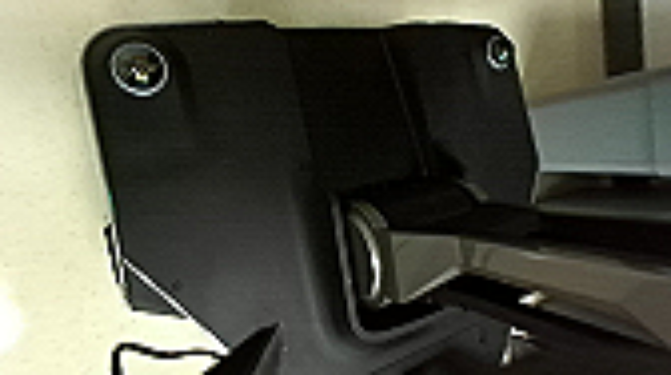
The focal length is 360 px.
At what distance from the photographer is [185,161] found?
1.292ft

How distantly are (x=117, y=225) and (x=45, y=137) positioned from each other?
35.1 cm

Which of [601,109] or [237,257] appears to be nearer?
[237,257]

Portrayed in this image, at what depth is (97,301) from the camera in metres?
0.61

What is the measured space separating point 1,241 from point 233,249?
436mm

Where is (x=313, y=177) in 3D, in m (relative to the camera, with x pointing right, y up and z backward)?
(-0.026, 0.012, -0.436)

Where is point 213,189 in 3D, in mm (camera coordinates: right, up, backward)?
(-135, -2, -402)

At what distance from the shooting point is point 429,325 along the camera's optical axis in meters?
0.48

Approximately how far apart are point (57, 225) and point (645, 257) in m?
0.74

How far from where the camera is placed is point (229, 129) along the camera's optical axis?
41.3cm

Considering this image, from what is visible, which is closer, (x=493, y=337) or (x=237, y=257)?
(x=237, y=257)

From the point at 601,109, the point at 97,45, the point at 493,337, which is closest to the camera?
the point at 97,45

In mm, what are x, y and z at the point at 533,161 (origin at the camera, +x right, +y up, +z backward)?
(344, 45, -629)

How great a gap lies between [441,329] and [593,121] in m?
0.66

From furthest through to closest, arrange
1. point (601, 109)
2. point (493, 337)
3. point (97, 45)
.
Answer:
point (601, 109) → point (493, 337) → point (97, 45)

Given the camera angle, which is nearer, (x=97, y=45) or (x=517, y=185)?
(x=97, y=45)

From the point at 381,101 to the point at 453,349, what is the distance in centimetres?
37.0

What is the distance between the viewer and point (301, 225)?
428mm

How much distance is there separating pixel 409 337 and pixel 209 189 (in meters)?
0.31

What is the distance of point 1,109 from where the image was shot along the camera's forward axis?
1.837 ft

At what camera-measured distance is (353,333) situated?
0.42 meters

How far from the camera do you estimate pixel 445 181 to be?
0.47m

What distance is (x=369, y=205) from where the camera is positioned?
15.85 inches
